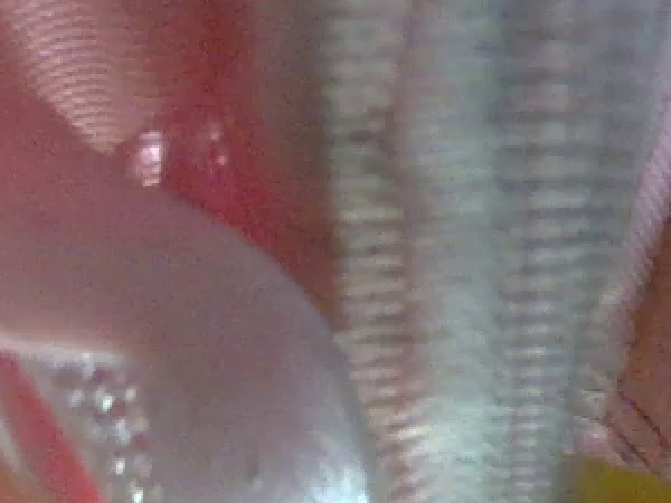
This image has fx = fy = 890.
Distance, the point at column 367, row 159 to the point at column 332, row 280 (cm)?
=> 1 centimetre.
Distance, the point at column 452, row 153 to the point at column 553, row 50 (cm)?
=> 1 centimetre.
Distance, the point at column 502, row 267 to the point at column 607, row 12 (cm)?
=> 2 centimetres.
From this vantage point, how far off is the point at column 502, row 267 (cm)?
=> 7 centimetres.
